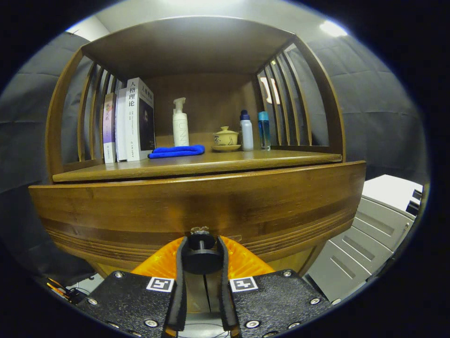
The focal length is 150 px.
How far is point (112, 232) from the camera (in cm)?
14.9
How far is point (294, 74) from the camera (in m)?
0.250
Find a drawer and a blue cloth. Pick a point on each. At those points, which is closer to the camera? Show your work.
Drawer: pixel (198, 207), depth ≈ 14.7 cm
Blue cloth: pixel (176, 151), depth ≈ 38.4 cm
Comparison: 14.7 < 38.4
Answer: drawer
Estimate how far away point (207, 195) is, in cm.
14.5
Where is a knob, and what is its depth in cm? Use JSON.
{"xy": [201, 255], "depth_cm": 11.4}
